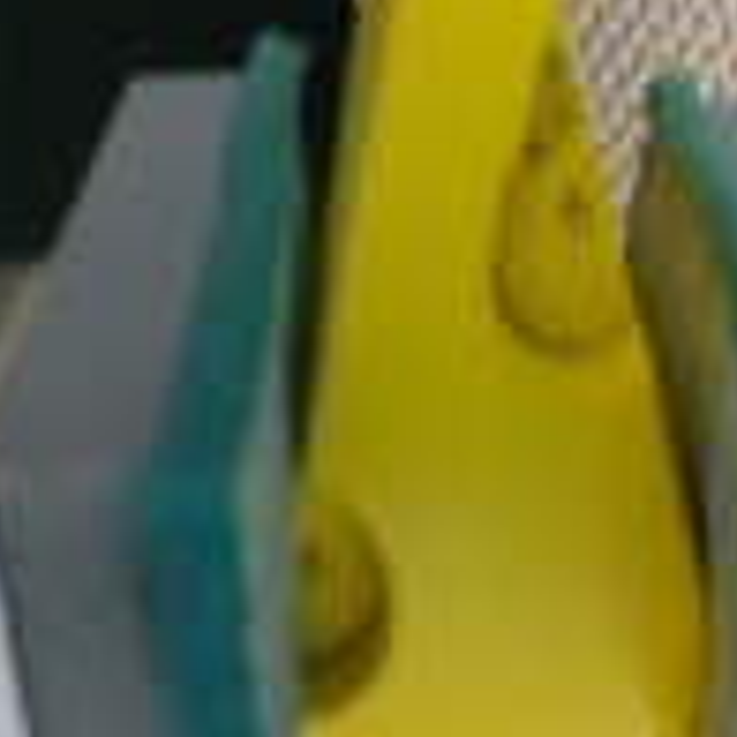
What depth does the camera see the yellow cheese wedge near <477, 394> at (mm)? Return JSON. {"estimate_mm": 64}
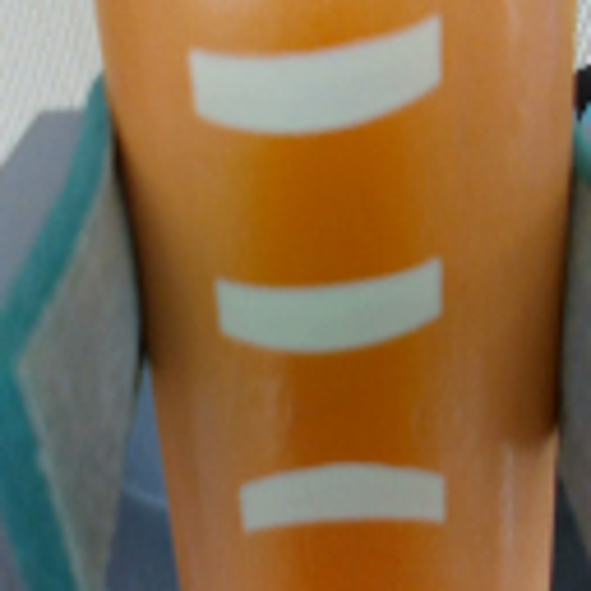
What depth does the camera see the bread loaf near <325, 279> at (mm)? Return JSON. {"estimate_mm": 63}
